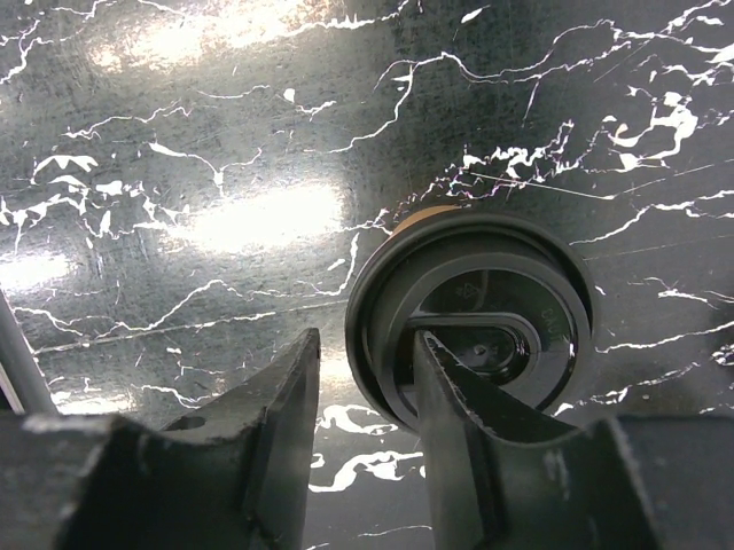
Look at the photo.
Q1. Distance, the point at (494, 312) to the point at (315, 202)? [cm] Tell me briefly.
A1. Somewhere around 13.1 centimeters.

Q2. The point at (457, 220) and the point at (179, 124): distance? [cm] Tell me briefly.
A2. Somewhere around 16.7 centimeters.

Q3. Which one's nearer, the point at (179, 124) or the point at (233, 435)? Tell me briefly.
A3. Should be the point at (233, 435).

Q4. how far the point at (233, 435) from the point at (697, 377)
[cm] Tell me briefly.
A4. Approximately 29.5 centimeters.

